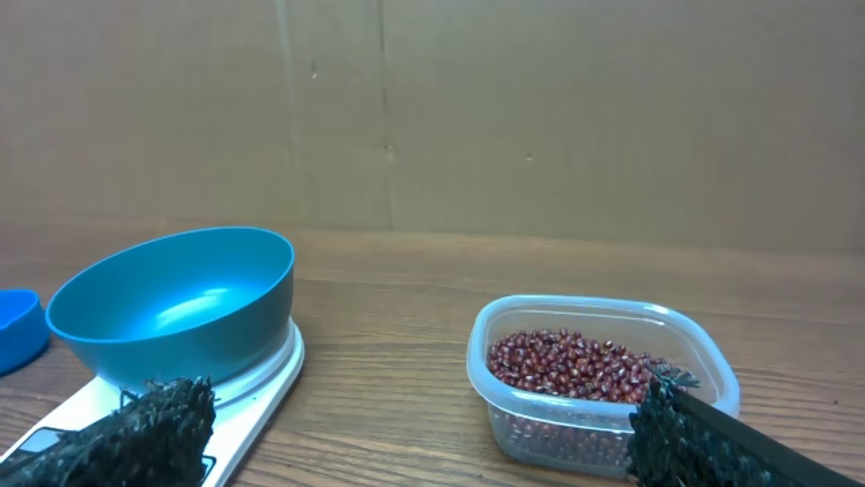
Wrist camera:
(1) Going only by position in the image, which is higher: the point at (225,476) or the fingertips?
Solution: The fingertips.
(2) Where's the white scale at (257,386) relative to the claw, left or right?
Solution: Left.
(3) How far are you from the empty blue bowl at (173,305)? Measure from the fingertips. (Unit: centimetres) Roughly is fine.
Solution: 37 centimetres.
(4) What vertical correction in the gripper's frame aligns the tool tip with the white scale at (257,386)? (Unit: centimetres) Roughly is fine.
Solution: Down 16 centimetres.
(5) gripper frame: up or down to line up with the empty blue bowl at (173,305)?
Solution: Down.
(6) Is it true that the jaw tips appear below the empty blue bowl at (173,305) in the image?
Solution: Yes.
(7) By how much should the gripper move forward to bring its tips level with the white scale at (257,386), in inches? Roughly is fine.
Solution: 7 inches.
